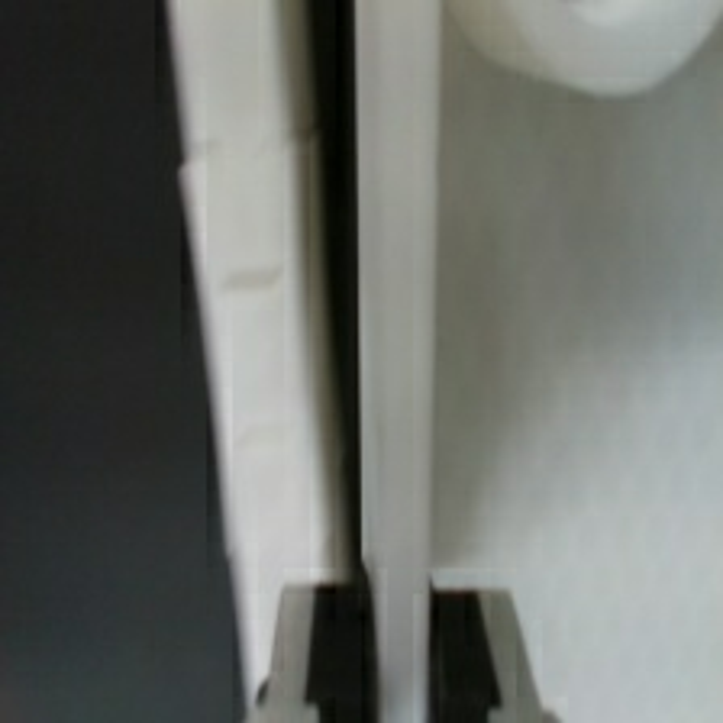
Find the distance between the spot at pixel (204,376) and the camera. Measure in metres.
About 0.141 metres

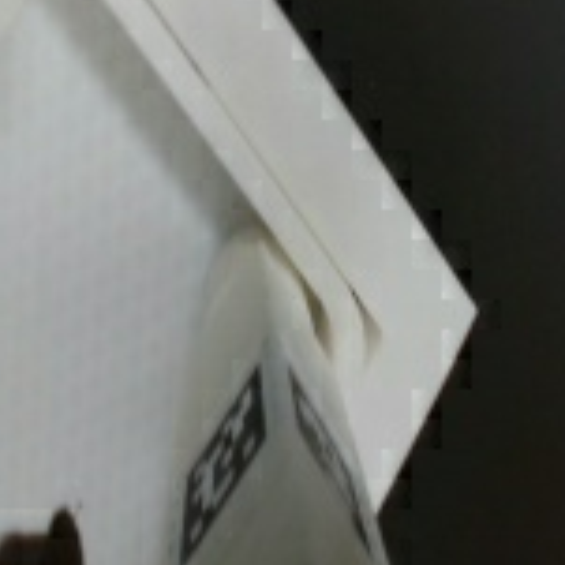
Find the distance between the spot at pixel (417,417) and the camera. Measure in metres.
About 0.176 metres

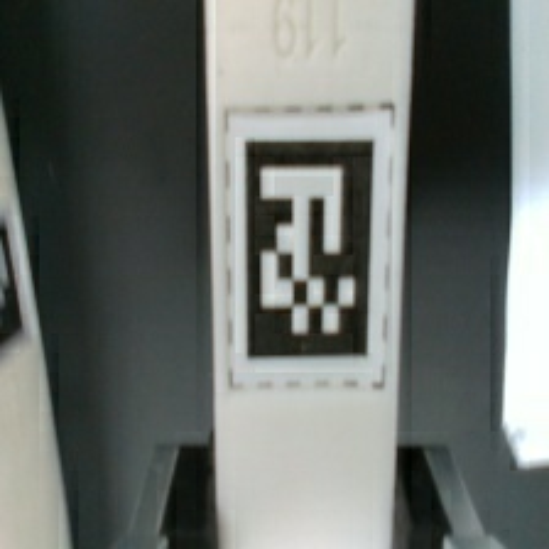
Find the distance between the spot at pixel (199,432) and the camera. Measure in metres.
About 0.128 metres

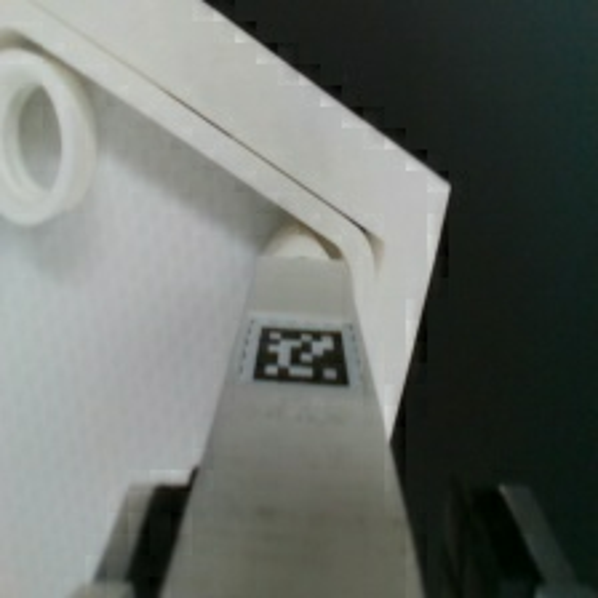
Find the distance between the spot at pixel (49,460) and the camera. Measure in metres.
About 0.183 metres

